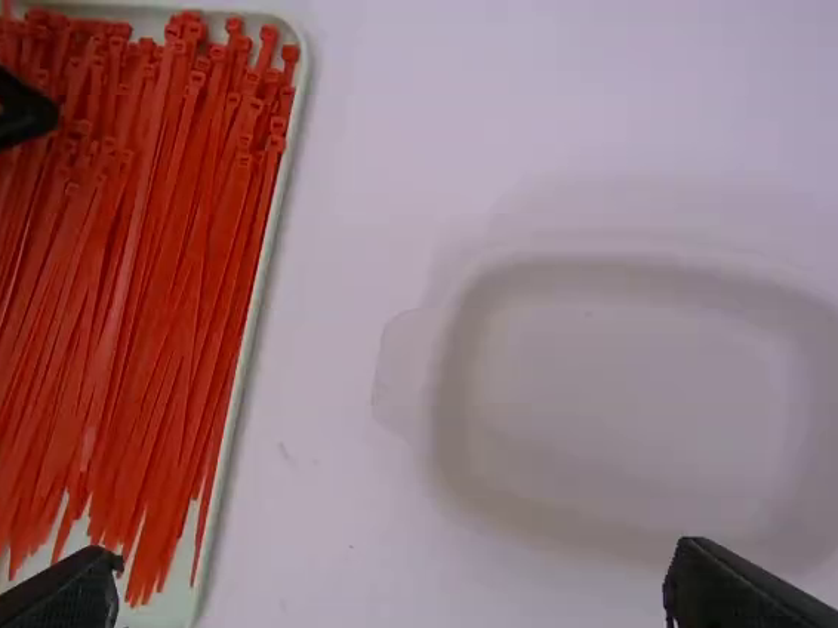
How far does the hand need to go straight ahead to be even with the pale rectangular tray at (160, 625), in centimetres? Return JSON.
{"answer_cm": 16.1}
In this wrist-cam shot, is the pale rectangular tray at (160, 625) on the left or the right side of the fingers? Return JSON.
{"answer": "left"}
